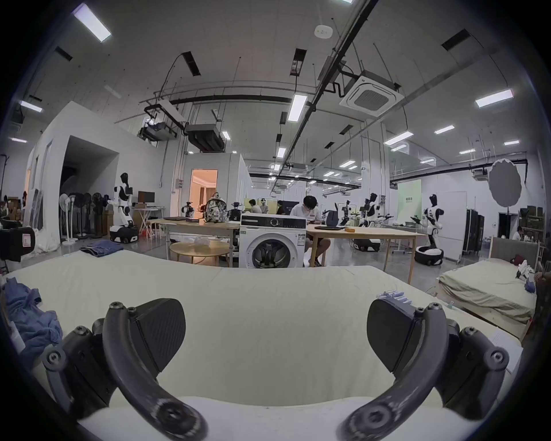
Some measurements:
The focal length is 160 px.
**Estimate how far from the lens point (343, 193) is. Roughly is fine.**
Judging by eye, point (343, 193) is 809 cm from the camera.

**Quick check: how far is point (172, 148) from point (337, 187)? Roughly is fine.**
The direct distance between point (172, 148) and point (337, 187) works out to 801 cm.

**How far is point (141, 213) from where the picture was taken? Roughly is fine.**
Point (141, 213) is at a depth of 361 cm.

